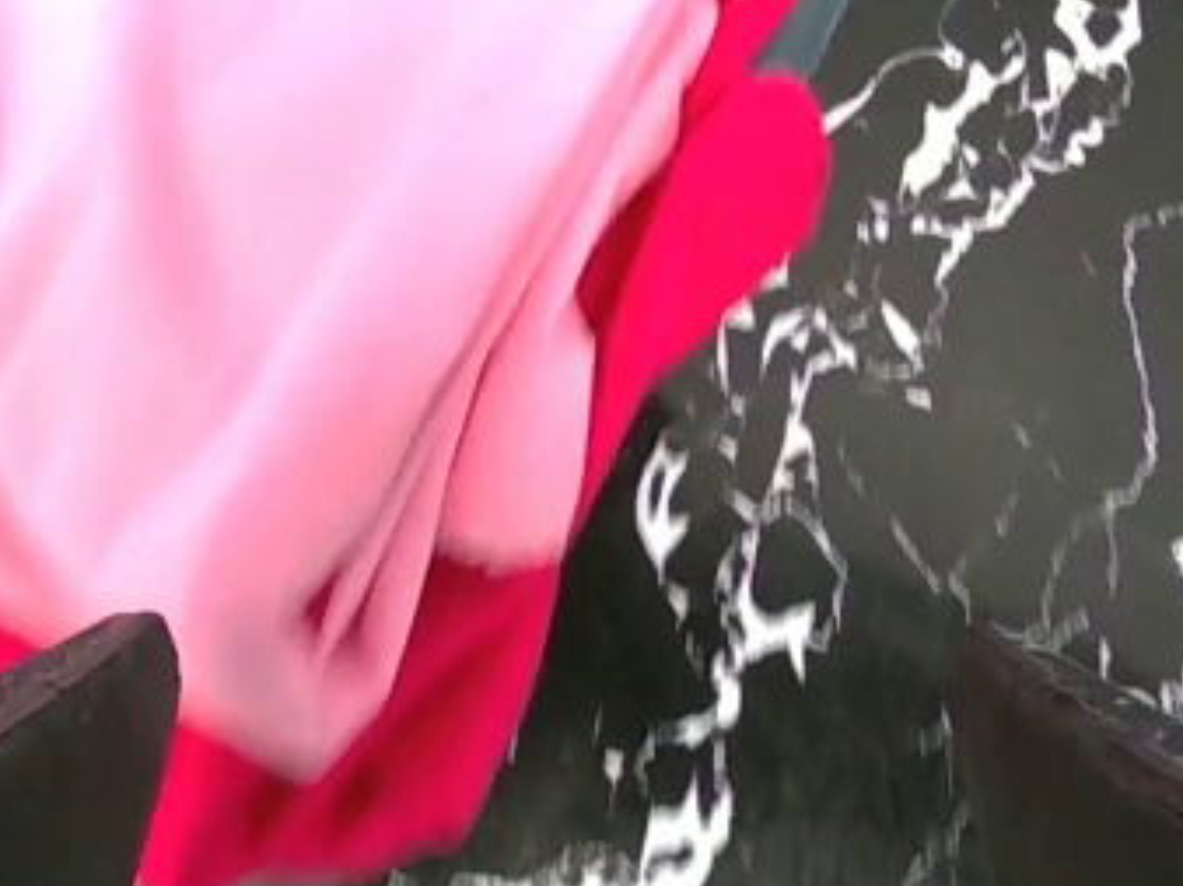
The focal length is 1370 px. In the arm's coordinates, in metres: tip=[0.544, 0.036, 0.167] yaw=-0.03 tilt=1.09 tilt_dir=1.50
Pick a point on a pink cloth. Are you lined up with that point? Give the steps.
Pink cloth: at (26, 180)
Going straight down, the gripper lands at: (535, 700)
Offset right in the image ~ -0.072 m
Offset up in the image ~ 0.066 m
Image right, in the arm's axes = (cos(yaw), sin(yaw)) = (cos(-0.03), sin(-0.03)) = (1.000, -0.030)
Image up, in the arm's axes = (-sin(yaw), cos(yaw)) = (0.030, 1.000)
Move = offset right * image right + offset up * image up = -0.072 * (1.000, -0.030) + 0.066 * (0.030, 1.000) = (-0.070, 0.068) m
New position = tip + move = (0.544, 0.036) + (-0.070, 0.068) = (0.474, 0.104) m
Distance to move = sqrt((-0.070)**2 + 0.068**2) = 0.098 m
Lined up (within 0.02 m)? 0.098 >= 0.02, so no
